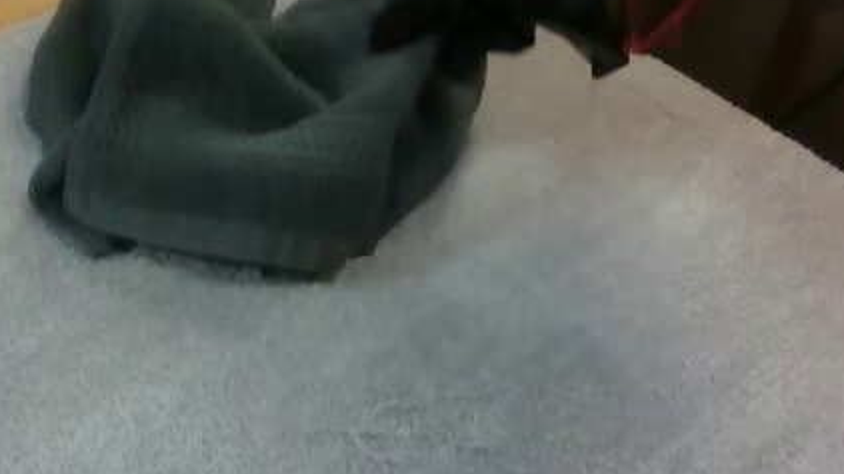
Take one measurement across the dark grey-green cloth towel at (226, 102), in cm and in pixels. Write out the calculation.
Real size ≈ 22.1 cm
Endpoints: (34, 54), (455, 159)
Apparent size = √((455 - 34)² + (159 - 54)²) = 434 px
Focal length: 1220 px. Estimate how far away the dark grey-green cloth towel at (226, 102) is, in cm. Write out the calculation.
Distance = focal length · real size / apparent size = 1220 · 22.1 / 434 = 62.1 cm
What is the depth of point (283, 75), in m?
0.597
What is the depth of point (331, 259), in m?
0.574
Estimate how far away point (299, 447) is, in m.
0.507
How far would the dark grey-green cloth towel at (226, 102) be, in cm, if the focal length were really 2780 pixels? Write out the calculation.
Distance = focal length · real size / apparent size = 2780 · 22.1 / 434 = 141.6 cm
